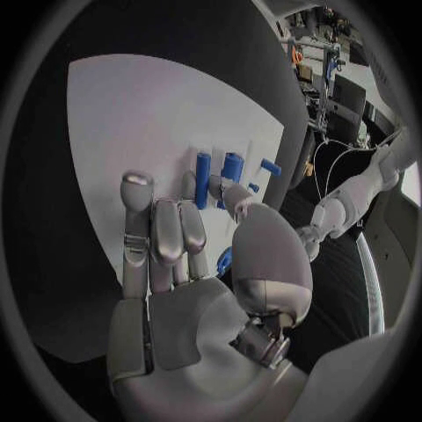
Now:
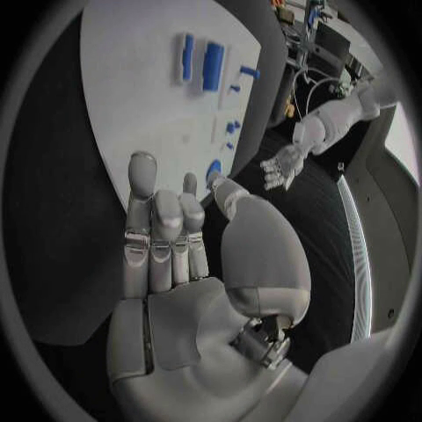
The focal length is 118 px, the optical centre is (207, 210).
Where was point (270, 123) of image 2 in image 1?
[290, 186]
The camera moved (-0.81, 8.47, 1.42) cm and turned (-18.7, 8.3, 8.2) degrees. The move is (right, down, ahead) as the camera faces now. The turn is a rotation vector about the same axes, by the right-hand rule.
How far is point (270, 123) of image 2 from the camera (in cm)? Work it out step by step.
In image 1: (290, 186)
Lens distortion: too large to triangulate
Estimated depth ≈ 116.5 cm
